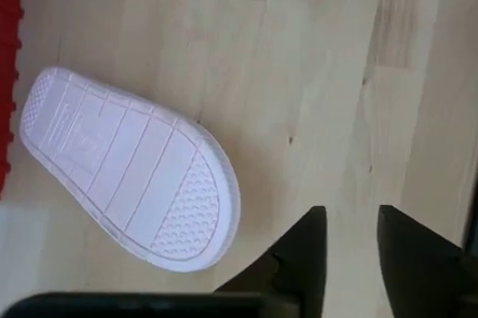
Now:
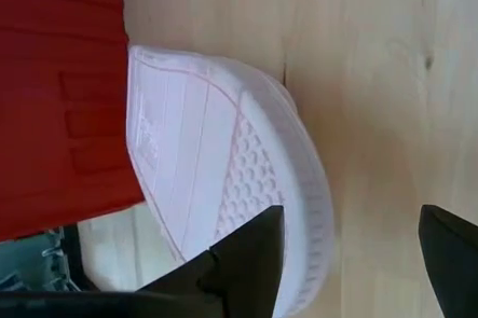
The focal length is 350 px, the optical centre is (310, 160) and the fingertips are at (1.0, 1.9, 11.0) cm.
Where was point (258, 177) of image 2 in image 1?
[205, 198]
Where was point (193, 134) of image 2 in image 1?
[151, 157]
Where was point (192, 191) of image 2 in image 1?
[141, 198]
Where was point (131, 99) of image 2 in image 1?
[45, 109]
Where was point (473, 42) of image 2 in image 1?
[312, 137]
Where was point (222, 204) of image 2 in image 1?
[170, 210]
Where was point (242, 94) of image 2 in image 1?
[201, 142]
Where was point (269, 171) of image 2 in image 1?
[212, 194]
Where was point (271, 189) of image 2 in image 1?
[213, 207]
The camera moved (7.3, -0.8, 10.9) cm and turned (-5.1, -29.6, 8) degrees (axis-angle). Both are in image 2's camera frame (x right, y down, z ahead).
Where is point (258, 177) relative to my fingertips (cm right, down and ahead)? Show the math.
Same point in image 1: (205, 198)
Lens distortion: small
Corrected for the turn = (205, 198) rotated by (5.1, 29.6, -8) degrees = (394, 167)
Disparity in x = 394 - 258 = 136 px
Pixels from centre = 394 - 310 = 84 px
Depth = (focal length · move right - pixels from centre · move ahead) / disparity = (350 · 7.3 - 84 · 10.9) / 136 = (2555 - 915.6) / 136 = 1639.4 / 136 = 12.1 cm
Right of the camera = (x - centre x) · depth / focal length = (258 - 310) · 12.1 / 350 = -1.8 cm
Down from the camera = (y - centre y) · depth / focal length = (177 - 160) · 12.1 / 350 = 0.6 cm
Offset = (right, down, depth) - fingertips = (-1.8, 0.6, 12.1) - (1.0, 1.9, 11.0) = (-2.8, -1.3, 1.1) cm
Between the fingers? no
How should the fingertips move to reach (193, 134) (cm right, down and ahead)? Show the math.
Same point in image 1: (151, 157)
Lens distortion: small
Corrected for the turn = (151, 157) rotated by (5.1, 29.6, -8) degrees = (340, 135)
Disparity in x = 340 - 193 = 147 px
Pixels from centre = 340 - 310 = 30 px
Depth = (focal length · move right - pixels from centre · move ahead) / disparity = (350 · 7.3 - 30 · 10.9) / 147 = (2555 - 327) / 147 = 2228 / 147 = 15.2 cm
Right of the camera = (x - centre x) · depth / focal length = (193 - 310) · 15.2 / 350 = -5.1 cm
Down from the camera = (y - centre y) · depth / focal length = (134 - 160) · 15.2 / 350 = -1.1 cm
Offset = (right, down, depth) - fingertips = (-5.1, -1.1, 15.2) - (1.0, 1.9, 11.0) = (-6.1, -3.0, 4.2) cm
Between the fingers? no
